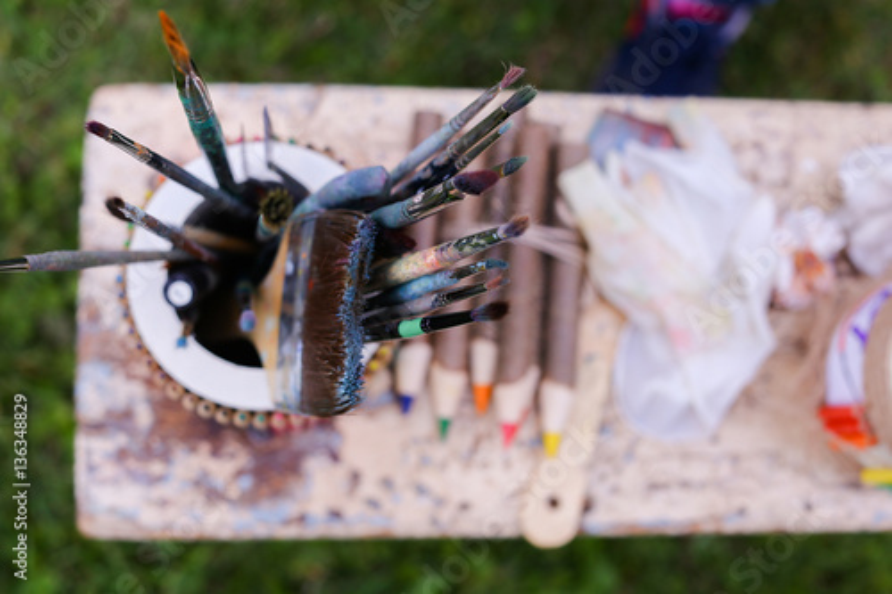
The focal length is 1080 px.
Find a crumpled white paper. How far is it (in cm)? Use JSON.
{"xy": [680, 277], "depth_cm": 58.8}
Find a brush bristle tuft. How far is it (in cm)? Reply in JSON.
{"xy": [175, 43], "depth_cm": 38.6}
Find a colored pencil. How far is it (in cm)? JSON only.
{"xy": [525, 291], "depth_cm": 57.0}
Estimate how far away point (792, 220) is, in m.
0.615
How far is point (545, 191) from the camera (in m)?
0.586
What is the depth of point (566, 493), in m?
0.593
